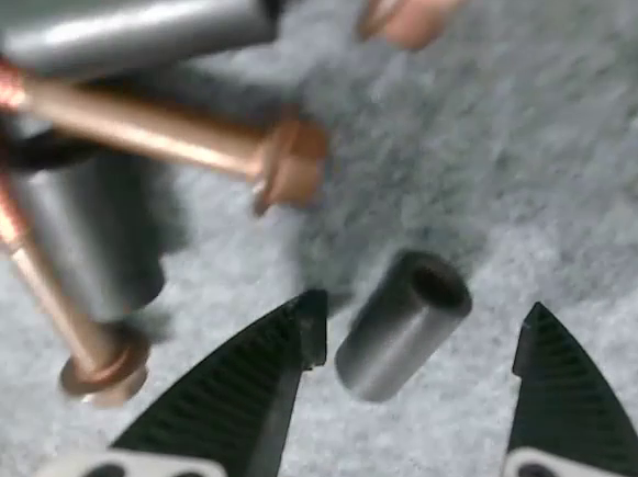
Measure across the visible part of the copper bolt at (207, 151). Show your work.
True size ≈ 4.4 cm
Opposite edges: (51, 123), (322, 173)
Size in the image = √((322 - 51)² + (173 - 123)²) = 276 px
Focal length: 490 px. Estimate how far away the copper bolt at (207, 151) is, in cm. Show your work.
Distance = focal length · true size / size in the image = 490 · 4.4 / 276 = 7.8 cm
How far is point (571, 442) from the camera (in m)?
0.078
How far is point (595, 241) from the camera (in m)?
0.109
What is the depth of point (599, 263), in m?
0.113
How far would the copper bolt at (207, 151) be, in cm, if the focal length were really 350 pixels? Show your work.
Distance = focal length · true size / size in the image = 350 · 4.4 / 276 = 5.6 cm
